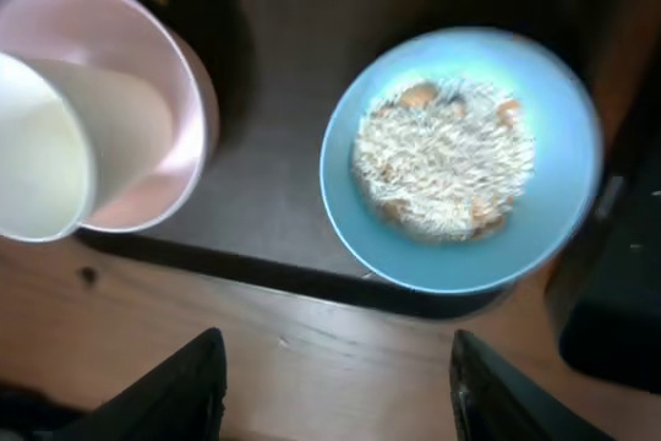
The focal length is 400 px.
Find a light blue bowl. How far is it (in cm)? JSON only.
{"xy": [485, 54], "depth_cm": 17.0}
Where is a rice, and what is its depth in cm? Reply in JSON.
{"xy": [443, 148], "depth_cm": 21.2}
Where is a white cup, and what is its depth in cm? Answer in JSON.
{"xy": [41, 170], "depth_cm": 16.7}
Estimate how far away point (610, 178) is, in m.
0.205
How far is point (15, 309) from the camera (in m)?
0.308
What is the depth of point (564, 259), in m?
0.228
